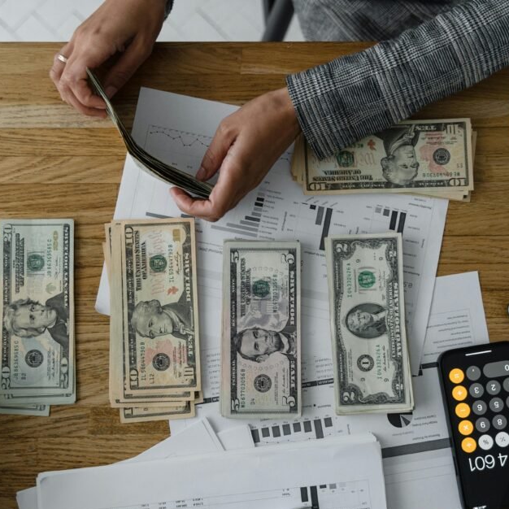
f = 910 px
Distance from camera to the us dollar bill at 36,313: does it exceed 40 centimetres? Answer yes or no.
yes
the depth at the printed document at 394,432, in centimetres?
76.6 centimetres
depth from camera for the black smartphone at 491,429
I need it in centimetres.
75.9 centimetres
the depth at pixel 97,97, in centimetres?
76.0 centimetres
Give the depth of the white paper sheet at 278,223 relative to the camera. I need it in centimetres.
78.3 centimetres
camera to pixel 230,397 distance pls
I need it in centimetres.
75.7 centimetres
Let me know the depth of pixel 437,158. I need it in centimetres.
78.6 centimetres
